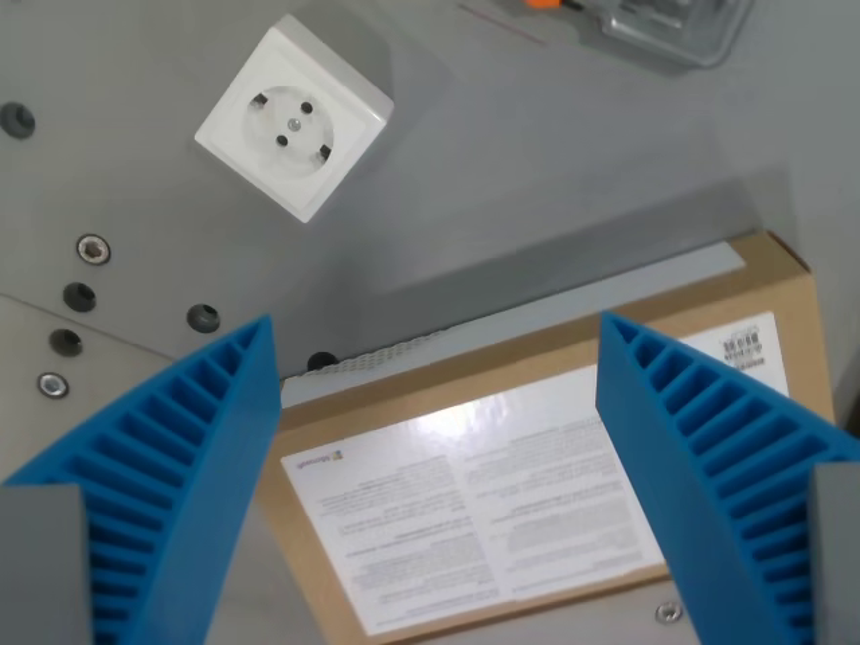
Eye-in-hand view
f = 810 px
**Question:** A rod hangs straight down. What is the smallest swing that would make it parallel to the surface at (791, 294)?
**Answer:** 85 degrees

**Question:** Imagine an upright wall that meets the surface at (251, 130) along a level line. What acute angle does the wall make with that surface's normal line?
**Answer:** 58 degrees

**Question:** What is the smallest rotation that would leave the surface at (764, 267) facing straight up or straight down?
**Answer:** 88 degrees

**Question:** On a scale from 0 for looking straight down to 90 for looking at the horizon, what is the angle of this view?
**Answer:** 25 degrees

